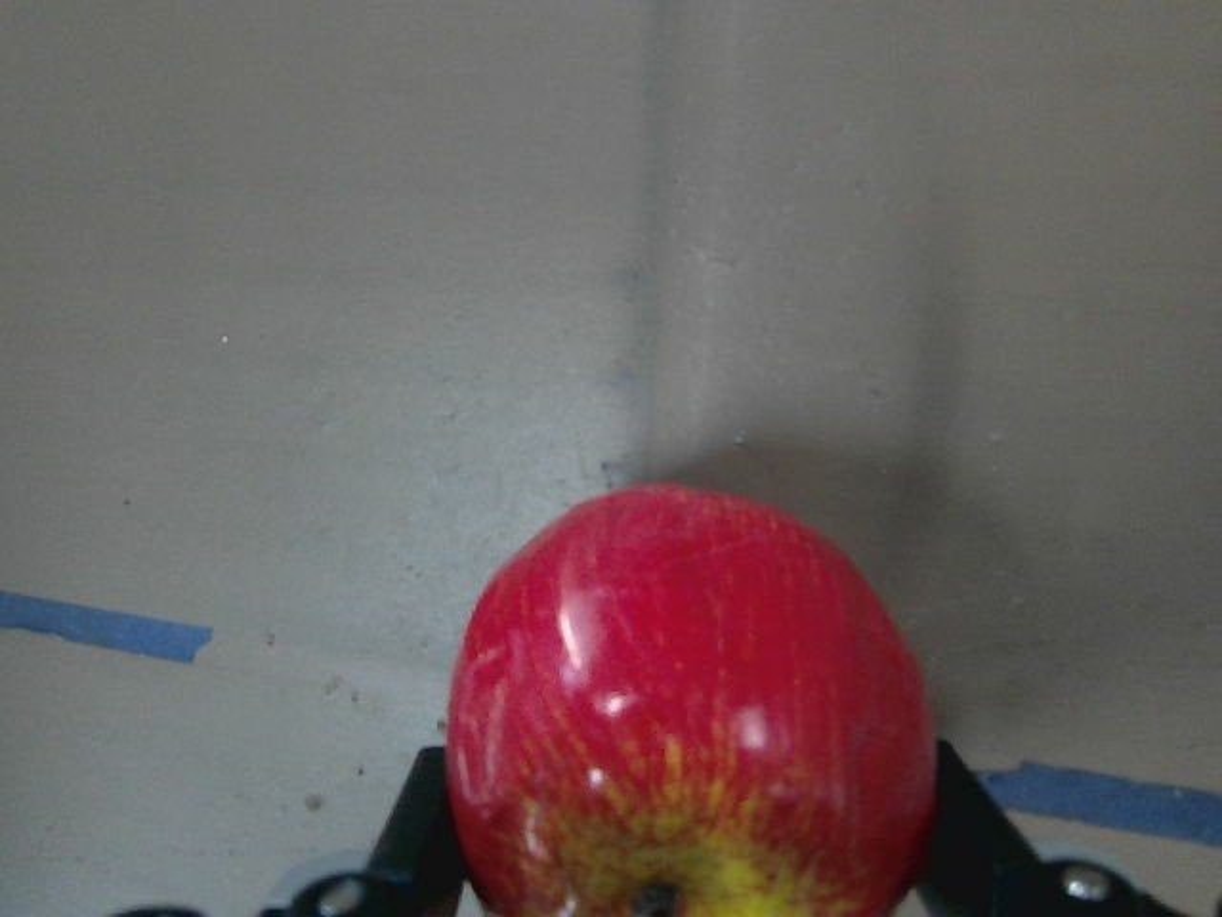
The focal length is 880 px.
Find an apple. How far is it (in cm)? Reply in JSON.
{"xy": [688, 736], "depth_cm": 11.1}
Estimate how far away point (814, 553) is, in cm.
13.3
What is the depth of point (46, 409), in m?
0.222
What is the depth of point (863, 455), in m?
0.166
